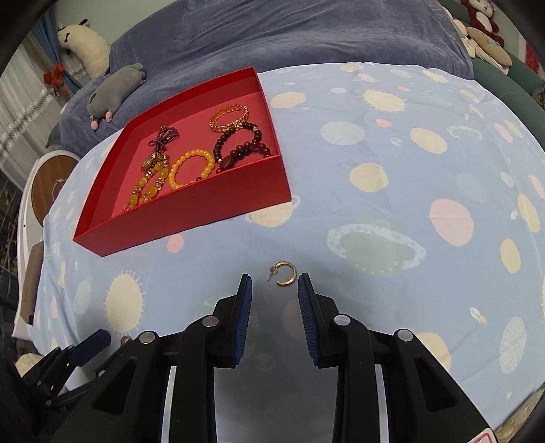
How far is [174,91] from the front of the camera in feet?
2.233

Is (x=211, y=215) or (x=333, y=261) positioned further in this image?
(x=211, y=215)

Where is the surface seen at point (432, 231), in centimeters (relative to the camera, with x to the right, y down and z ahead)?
(12.2, 0.1, 13.0)

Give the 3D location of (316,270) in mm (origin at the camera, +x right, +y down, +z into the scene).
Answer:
(29, 28, 139)

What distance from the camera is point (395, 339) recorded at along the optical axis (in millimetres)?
64

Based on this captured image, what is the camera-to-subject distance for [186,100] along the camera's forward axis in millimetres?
275

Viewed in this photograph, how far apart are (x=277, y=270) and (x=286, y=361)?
6.3cm

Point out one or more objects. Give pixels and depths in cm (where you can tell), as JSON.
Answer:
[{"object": "yellow bead bracelet", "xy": [190, 169]}, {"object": "round wooden-topped stand", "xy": [47, 184]}, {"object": "red tray", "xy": [190, 218], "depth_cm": 16.7}]

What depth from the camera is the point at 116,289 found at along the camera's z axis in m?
0.169

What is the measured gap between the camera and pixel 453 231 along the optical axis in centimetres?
12.4

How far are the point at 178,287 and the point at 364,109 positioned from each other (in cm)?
28.2

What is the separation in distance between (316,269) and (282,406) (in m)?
0.097

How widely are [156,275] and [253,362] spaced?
11.3 cm

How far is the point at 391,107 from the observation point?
213mm

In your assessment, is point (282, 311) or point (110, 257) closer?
point (282, 311)

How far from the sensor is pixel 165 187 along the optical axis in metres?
0.222

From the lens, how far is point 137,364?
0.051 m

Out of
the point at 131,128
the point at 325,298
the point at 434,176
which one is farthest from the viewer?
the point at 131,128
